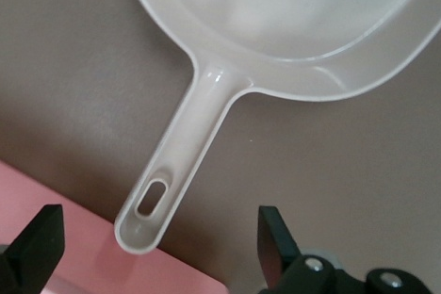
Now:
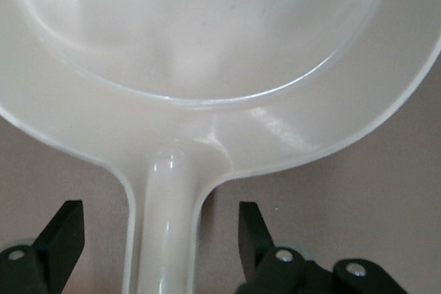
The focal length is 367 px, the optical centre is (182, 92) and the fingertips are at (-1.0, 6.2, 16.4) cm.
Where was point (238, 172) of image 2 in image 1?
[261, 93]
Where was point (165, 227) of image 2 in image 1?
[199, 111]
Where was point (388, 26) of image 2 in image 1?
[378, 47]
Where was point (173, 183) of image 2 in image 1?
[217, 84]
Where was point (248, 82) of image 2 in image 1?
[274, 47]
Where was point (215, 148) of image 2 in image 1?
[246, 76]
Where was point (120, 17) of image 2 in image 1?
out of view
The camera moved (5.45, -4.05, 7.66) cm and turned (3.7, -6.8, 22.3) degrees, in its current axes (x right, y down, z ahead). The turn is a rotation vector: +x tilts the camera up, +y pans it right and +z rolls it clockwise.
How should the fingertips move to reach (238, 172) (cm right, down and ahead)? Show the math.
Same point in image 1: (261, 93)
Lens distortion: small
With the camera's turn undone = (261, 93) rotated by (-3.7, 6.8, -22.3) degrees = (306, 77)
Disparity in y = 77 − 172 = -95 px
Pixels from centre = 77 − 92 = -15 px
Depth = (focal length × move down − pixels from centre × move ahead) / disparity = (367 × (-4.05) − (-15) × 7.66) / (-95) = (-1486.35 − (-114.9)) / (-95) = -1371.45 / (-95) = 14.4 cm
Right of the camera = (x − centre x) × depth / focal length = (238 − 182) × 14.4 / 367 = 2.2 cm
Down from the camera = (y − centre y) × depth / focal length = (172 − 92) × 14.4 / 367 = 3.1 cm
Offset = (right, down, depth) − fingertips = (2.2, 3.1, 14.4) − (-1.0, 6.2, 16.4) = (3.2, -3.1, -2.0) cm
Would the fingertips close on that exact spot? no
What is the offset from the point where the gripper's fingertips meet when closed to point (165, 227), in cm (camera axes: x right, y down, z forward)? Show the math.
Same point in image 1: (199, 111)
Lens distortion: small
With the camera's turn undone = (199, 111) rotated by (-3.7, 6.8, -22.3) degrees = (253, 118)
Disparity in y = 118 − 227 = -109 px
Pixels from centre = 118 − 92 = 26 px
Depth = (focal length × move down − pixels from centre × move ahead) / disparity = (367 × (-4.05) − 26 × 7.66) / (-109) = (-1486.35 − 199.16) / (-109) = -1685.51 / (-109) = 15.5 cm
Right of the camera = (x − centre x) × depth / focal length = (165 − 182) × 15.5 / 367 = -0.7 cm
Down from the camera = (y − centre y) × depth / focal length = (227 − 92) × 15.5 / 367 = 5.7 cm
Offset = (right, down, depth) − fingertips = (-0.7, 5.7, 15.5) − (-1.0, 6.2, 16.4) = (0.3, -0.5, -0.9) cm
Would the fingertips close on that exact spot? yes
